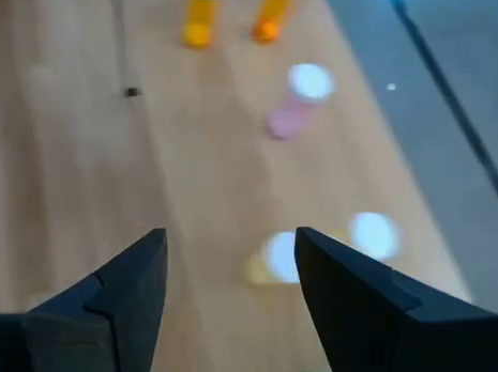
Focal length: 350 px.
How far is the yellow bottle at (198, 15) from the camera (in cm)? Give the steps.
True size ≈ 2.1 cm
Edges: (188, 13), (214, 20)
Size in pixels = √((214 − 188)² + (20 − 13)²) = 27 px
Distance from the camera = focal length × true size ÷ size in pixels = 350 × 2.1 ÷ 27 = 27.2 cm
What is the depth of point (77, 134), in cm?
41.1
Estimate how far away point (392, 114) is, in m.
1.57
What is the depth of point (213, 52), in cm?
29.6
